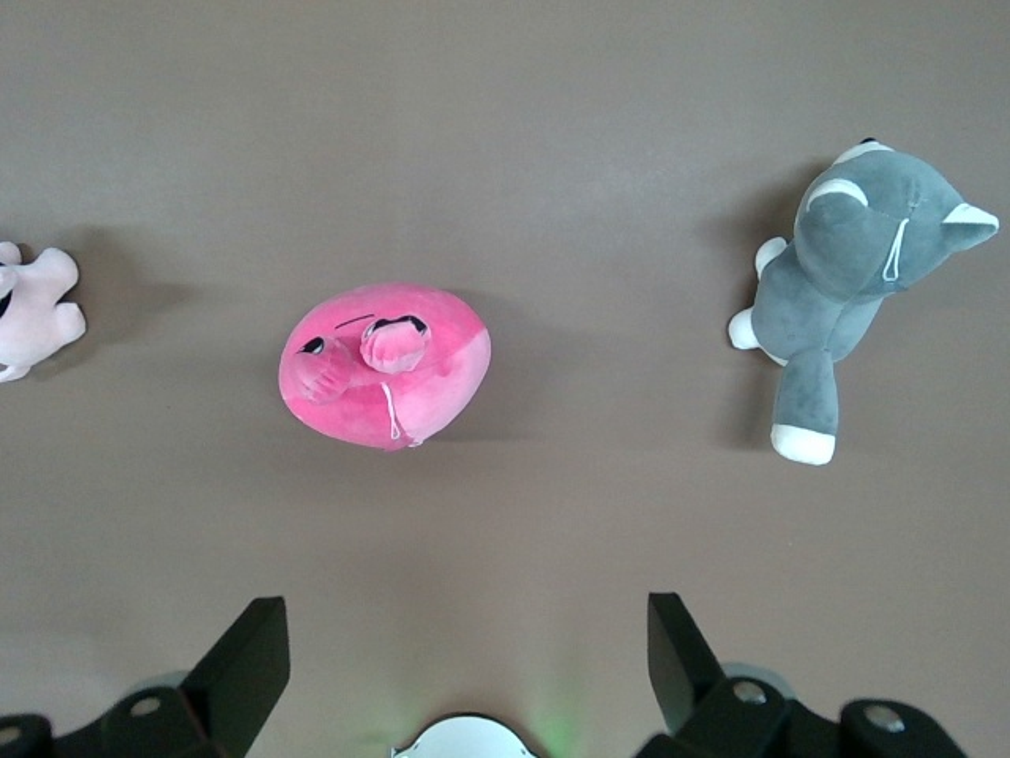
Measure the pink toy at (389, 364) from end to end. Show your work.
Actual size ≈ 16.6 cm
Endpoints: (289, 339), (477, 386)
Size in the image = √((477 - 289)² + (386 - 339)²) = 194 px
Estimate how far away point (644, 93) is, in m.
0.573
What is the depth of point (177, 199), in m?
0.608
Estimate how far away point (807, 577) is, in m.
0.665
